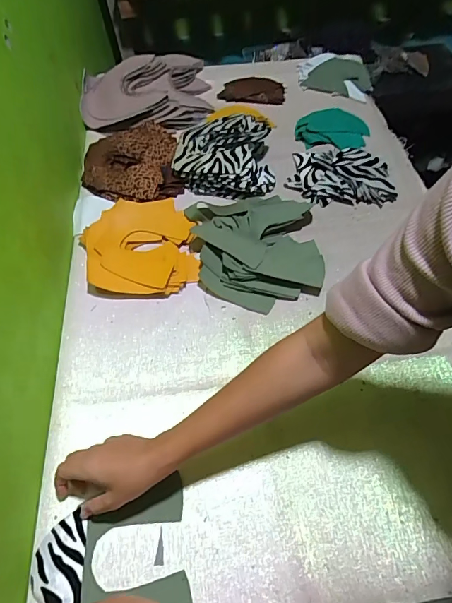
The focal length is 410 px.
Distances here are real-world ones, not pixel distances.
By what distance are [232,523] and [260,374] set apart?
0.602 ft

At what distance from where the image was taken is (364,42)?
116.5 cm

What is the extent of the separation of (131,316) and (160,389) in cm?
12.4

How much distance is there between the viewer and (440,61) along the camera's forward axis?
1.110m

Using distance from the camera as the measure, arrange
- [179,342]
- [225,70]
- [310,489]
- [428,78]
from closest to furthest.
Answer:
[310,489]
[179,342]
[225,70]
[428,78]

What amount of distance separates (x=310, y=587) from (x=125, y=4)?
43.36 inches

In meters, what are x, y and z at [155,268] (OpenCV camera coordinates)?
(-0.108, -0.050, 0.628)

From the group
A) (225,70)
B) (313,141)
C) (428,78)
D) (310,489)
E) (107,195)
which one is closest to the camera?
(310,489)

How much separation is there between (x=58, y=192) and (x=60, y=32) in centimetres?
60.2

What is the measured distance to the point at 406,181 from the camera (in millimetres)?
715

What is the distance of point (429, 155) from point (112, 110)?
111.5 centimetres

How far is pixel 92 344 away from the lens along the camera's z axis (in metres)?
0.582

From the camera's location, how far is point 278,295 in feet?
1.992

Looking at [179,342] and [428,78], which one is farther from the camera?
[428,78]

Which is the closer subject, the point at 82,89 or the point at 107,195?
the point at 107,195

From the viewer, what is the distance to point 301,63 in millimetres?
901

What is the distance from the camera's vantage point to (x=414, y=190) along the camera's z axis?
2.307ft

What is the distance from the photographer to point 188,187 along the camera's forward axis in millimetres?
722

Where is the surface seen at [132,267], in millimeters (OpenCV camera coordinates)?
(-142, -51, 626)

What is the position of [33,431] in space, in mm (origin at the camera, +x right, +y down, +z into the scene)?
(-225, 152, 485)

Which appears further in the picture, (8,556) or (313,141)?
(313,141)

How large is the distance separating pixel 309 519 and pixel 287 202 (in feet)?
1.566

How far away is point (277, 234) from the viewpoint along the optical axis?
2.182ft
